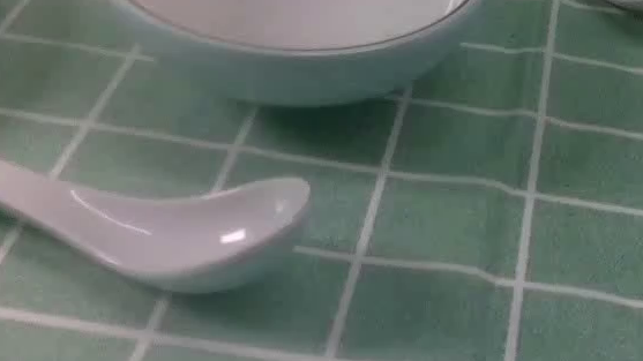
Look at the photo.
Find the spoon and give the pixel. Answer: [110, 216]
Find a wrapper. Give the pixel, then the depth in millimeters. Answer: Wrapper not found
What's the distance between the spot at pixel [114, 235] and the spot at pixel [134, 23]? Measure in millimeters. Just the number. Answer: 66
